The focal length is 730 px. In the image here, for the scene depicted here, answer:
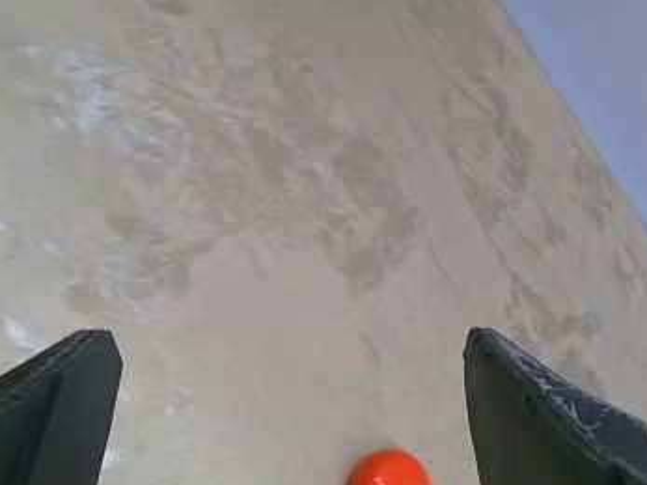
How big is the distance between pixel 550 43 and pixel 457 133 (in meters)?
0.169

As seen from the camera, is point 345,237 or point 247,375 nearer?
point 247,375

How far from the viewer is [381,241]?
16.41 inches

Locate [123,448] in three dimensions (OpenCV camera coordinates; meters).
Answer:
(-0.080, 0.083, 0.295)

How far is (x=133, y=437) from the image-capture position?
0.298 metres

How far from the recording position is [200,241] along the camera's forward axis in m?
0.340

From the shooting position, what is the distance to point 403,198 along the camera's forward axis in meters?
0.437

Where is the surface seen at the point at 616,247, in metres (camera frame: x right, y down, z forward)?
(0.239, 0.004, 0.591)

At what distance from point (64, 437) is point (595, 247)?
52.2 cm

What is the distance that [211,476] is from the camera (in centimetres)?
31.7

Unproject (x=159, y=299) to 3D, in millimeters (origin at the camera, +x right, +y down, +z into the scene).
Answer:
(-72, 25, 320)

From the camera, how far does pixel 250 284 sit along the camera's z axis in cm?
35.3

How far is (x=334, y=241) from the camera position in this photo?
1.293 feet

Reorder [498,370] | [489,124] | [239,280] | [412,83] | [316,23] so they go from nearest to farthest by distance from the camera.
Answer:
[498,370] → [239,280] → [316,23] → [412,83] → [489,124]

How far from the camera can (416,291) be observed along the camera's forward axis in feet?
1.397

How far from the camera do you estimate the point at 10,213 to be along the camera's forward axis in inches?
11.27

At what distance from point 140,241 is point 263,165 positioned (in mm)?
84

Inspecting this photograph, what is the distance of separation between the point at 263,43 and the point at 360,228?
115 millimetres

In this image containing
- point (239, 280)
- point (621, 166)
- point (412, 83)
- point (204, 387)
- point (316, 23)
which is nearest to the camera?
point (204, 387)

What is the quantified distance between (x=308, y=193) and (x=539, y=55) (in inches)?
12.08

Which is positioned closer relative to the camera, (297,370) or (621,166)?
(297,370)

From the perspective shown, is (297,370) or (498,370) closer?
(498,370)
